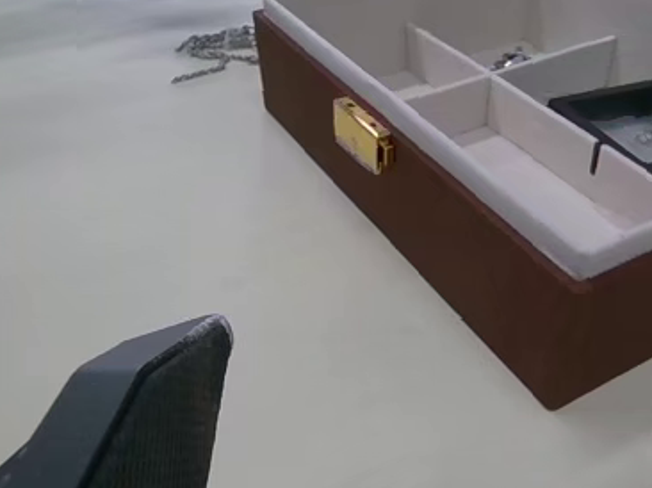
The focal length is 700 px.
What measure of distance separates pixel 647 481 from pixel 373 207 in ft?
0.48

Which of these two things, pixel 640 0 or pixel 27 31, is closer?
pixel 640 0

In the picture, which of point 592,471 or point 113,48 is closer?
point 592,471

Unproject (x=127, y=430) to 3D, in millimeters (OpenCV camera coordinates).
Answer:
(-19, 18, 69)

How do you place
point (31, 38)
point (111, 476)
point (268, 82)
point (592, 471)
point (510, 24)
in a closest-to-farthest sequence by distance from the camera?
1. point (111, 476)
2. point (592, 471)
3. point (268, 82)
4. point (510, 24)
5. point (31, 38)

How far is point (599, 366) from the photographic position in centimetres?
20.1

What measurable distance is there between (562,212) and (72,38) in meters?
0.32

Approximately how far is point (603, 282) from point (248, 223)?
0.15 metres

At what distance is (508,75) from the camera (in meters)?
0.32

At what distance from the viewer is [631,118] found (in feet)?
1.03

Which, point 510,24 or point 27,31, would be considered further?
point 27,31

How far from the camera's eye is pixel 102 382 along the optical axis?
7.6 cm

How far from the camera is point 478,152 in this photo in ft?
1.03

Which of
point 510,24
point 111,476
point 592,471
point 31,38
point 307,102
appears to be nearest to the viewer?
point 111,476

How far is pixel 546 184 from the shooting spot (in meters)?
0.29

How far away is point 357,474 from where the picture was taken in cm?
19.5

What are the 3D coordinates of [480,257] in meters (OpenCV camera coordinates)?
(0.048, 0.004, 0.215)

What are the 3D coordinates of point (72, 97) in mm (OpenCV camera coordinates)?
(-131, -76, 387)

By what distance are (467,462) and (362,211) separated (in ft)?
0.41

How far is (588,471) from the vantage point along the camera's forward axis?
18.8 centimetres

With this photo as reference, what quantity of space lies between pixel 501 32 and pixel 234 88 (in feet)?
0.50

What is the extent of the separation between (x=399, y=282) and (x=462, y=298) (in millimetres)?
30

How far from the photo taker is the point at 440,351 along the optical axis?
229 millimetres
